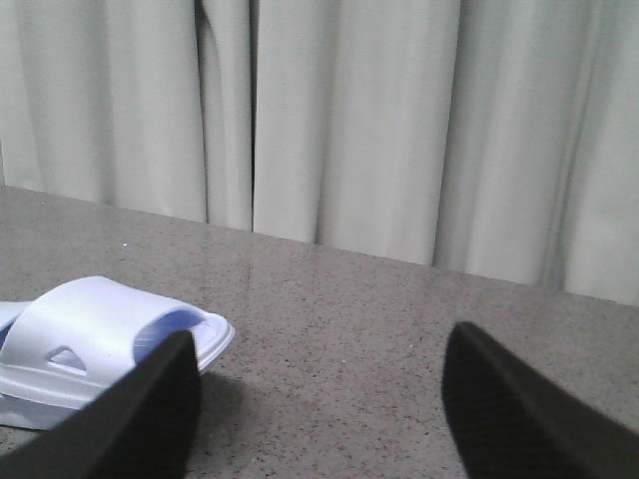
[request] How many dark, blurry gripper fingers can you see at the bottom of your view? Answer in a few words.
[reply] Two fingers.
[request] depth check: the slipper at (x=95, y=334) beyond the surface at (x=555, y=254)?
[reply] no
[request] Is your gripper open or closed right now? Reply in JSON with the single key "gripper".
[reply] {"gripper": "open"}
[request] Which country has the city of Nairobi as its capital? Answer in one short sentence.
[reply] Nairobi is the capital of Kenya.
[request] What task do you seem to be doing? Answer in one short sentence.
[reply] I seem to be reaching for a white slipper, perhaps to pick it up.
